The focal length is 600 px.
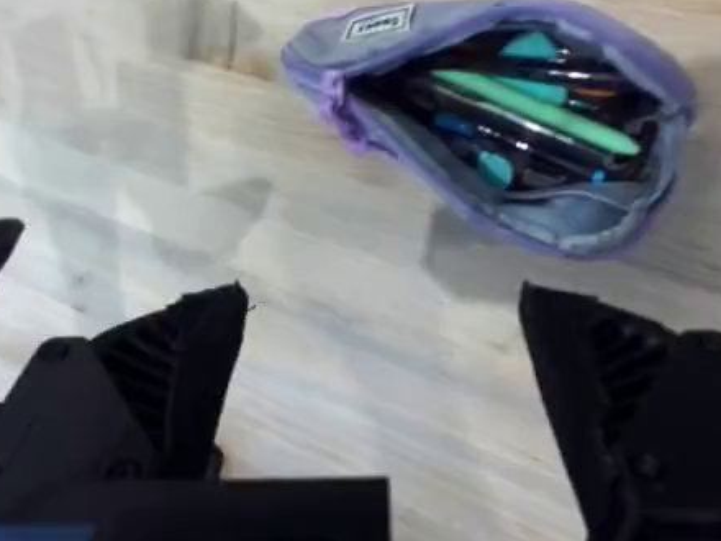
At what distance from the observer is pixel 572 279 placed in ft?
1.146

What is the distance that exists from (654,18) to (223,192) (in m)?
0.296

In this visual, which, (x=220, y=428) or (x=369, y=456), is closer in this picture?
(x=369, y=456)

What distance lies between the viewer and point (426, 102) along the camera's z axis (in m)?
0.325

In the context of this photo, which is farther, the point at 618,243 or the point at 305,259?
the point at 305,259

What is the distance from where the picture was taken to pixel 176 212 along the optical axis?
1.511 feet

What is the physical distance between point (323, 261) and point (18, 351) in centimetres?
34.1

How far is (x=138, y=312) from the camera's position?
497mm

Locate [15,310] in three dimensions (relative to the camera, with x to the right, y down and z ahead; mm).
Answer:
(-316, 37, 560)

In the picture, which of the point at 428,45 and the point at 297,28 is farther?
the point at 297,28

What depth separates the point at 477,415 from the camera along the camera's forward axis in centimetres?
39.4

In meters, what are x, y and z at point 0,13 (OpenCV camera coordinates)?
(-0.291, -0.208, 0.488)

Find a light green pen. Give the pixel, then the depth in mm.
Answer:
[536,113], 303 mm

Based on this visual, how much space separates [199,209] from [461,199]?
0.805 ft

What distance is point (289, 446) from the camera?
1.521 feet

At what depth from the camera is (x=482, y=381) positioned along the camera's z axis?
38.7 centimetres

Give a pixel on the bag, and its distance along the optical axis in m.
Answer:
(494,115), 0.311 m

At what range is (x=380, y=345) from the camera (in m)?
0.413

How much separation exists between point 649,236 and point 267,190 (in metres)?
0.248
